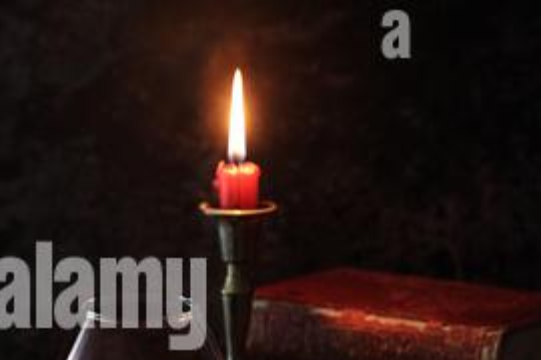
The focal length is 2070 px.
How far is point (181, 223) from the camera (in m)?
1.238
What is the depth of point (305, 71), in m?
1.212
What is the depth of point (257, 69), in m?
1.211
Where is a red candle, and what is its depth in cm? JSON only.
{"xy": [237, 167], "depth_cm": 107.1}
